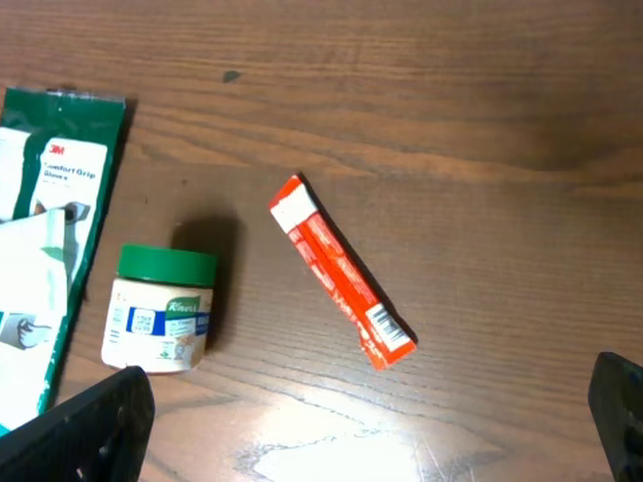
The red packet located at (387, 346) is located 21.0 centimeters from the end effector's fingertips.
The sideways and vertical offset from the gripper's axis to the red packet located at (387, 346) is 1.7 centimeters right and 12.1 centimeters down.
